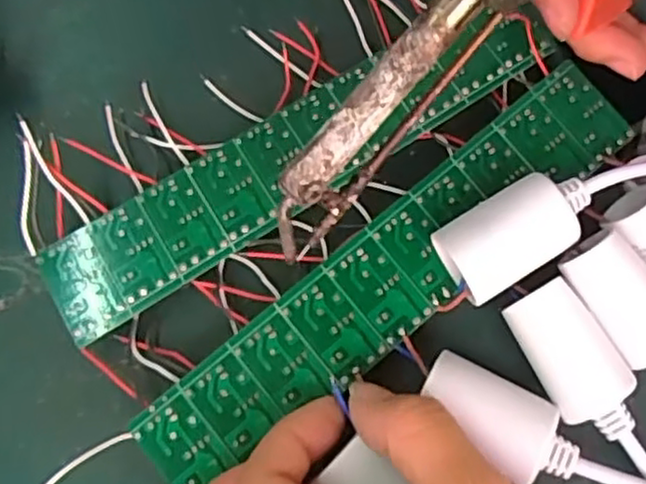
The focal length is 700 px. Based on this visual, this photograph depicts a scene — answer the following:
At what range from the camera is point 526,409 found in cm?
21.9

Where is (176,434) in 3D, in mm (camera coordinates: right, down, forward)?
(-45, 61, 238)

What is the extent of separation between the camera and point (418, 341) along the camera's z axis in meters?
0.24

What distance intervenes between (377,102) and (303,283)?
7.3 centimetres

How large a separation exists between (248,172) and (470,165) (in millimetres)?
81

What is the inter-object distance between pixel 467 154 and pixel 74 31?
6.97 inches

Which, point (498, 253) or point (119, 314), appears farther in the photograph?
point (119, 314)

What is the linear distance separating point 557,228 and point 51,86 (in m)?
0.21

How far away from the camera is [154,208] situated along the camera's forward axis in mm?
259

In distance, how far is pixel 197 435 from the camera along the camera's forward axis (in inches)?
9.34

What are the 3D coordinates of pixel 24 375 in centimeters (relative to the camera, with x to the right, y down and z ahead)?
(-10.4, 4.6, 26.6)

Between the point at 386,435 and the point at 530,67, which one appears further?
the point at 530,67

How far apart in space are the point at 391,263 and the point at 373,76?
0.230 feet

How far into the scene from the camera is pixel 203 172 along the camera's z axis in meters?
0.26

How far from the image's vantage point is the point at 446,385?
0.22 metres

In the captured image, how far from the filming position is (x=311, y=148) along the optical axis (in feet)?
0.68

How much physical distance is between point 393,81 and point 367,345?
0.09m

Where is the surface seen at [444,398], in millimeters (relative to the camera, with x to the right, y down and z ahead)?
(39, 48, 217)

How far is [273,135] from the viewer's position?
0.852 ft

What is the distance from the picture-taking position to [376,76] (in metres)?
0.20
